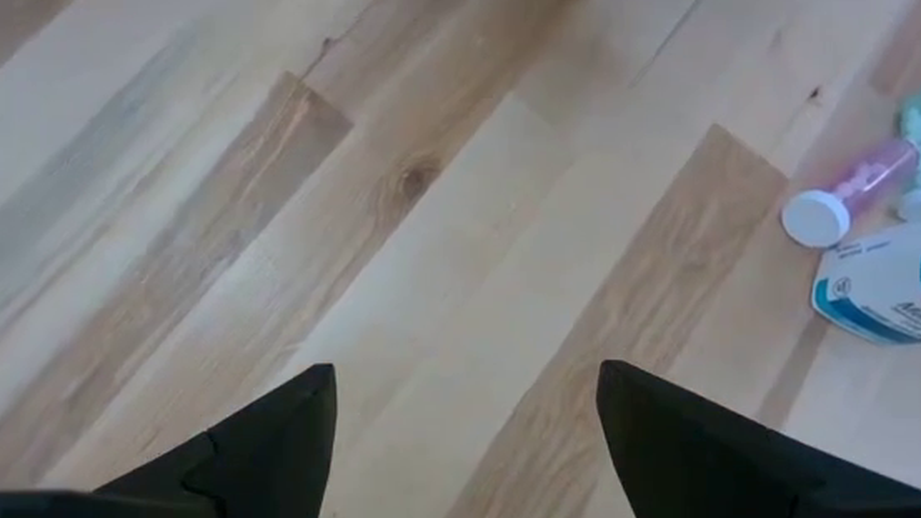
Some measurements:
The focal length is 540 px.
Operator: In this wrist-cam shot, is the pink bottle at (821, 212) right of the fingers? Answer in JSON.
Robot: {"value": true}
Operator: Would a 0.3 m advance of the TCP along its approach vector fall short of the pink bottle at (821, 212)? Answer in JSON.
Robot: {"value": false}
